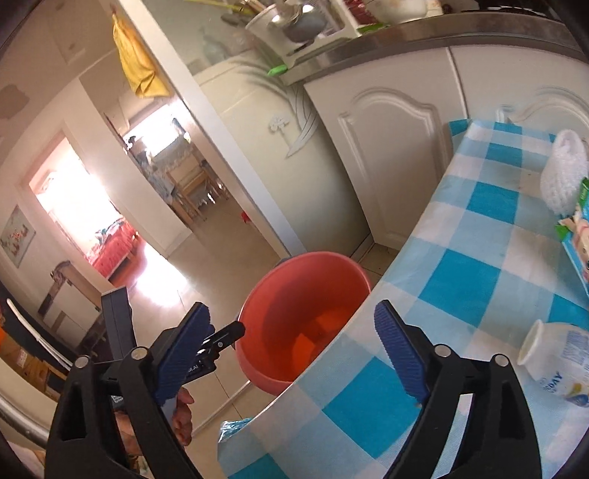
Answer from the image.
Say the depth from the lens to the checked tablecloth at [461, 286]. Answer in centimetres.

~14 cm

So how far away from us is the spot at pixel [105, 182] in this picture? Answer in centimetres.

~170 cm

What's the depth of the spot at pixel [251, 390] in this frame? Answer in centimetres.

~76 cm

